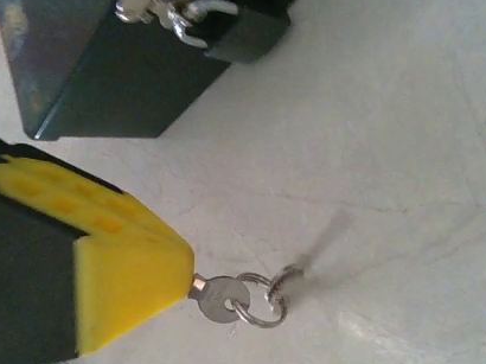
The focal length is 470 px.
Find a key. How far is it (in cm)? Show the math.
Location: (212, 293)
Edge pixels: (212, 320), (226, 277)
Size in the image = √((226 - 212)² + (320 - 277)²) = 45 px
Real size ≈ 1.5 cm
Depth = focal length × real size / size in the image = 470 × 1.5 / 45 = 15.7 cm
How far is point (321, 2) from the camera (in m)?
0.204
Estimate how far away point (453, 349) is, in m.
0.177
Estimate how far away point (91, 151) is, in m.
0.388
